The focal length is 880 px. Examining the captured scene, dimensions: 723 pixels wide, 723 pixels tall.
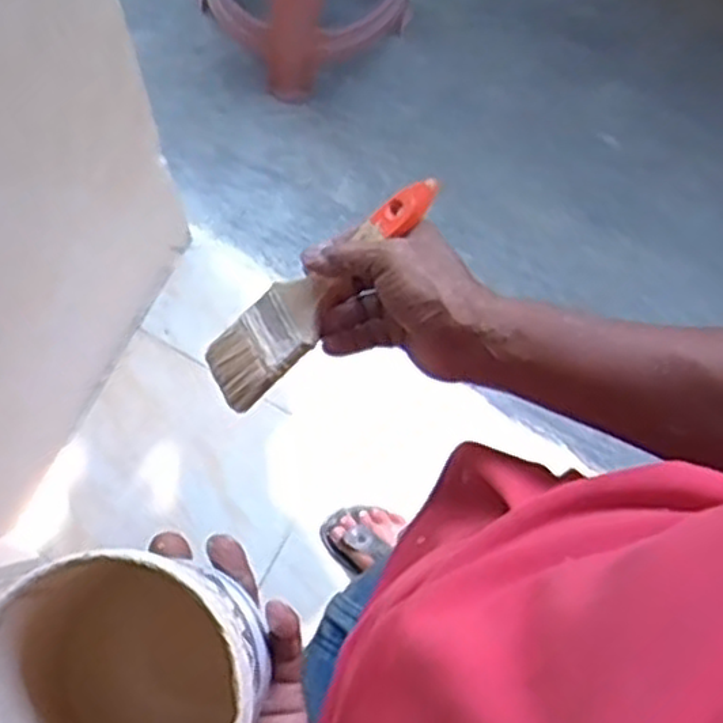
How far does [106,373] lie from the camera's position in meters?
1.44

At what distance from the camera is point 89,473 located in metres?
1.43

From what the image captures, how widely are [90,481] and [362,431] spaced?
0.46 m

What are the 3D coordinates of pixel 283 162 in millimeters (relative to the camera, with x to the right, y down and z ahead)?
(-145, -360, 1572)

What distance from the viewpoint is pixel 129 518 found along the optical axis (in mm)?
1426

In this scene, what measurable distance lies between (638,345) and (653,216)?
1.16 meters

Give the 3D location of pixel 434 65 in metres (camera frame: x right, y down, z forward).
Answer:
(0.128, -0.541, 1.614)

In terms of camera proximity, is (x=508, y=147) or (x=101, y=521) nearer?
(x=101, y=521)

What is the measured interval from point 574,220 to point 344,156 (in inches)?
16.49

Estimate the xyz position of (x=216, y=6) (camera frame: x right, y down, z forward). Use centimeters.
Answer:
(-25.6, -62.4, 151.0)

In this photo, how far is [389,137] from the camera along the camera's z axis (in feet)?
5.10

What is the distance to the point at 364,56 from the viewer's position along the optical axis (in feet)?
5.21

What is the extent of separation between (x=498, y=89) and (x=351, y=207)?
35.1 cm

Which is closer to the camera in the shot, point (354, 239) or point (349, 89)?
point (354, 239)

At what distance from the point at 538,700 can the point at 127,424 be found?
4.020 feet

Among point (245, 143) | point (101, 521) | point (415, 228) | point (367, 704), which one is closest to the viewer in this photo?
point (367, 704)

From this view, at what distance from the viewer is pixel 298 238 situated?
154.0cm

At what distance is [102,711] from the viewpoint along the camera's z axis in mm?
431

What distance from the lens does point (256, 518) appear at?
1.44m

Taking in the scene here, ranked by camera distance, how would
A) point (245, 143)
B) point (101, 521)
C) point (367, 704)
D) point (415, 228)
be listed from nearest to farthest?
point (367, 704), point (415, 228), point (101, 521), point (245, 143)

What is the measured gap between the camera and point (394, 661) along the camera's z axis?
1.360 ft

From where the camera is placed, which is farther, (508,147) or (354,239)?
(508,147)

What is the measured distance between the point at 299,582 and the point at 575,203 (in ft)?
2.66
